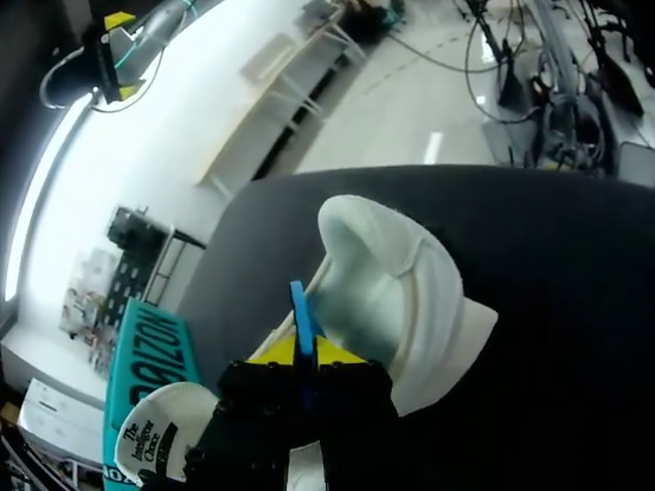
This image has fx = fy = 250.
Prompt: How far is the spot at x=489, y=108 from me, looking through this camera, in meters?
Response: 0.65 m

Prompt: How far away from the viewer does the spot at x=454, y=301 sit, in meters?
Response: 0.10 m

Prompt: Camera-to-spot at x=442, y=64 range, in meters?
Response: 1.55 m

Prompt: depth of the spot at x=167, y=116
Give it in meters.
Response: 2.09 m

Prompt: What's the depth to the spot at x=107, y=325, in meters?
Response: 1.93 m

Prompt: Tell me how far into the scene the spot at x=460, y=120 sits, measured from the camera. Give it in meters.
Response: 1.21 m

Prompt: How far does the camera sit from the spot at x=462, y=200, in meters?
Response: 0.19 m

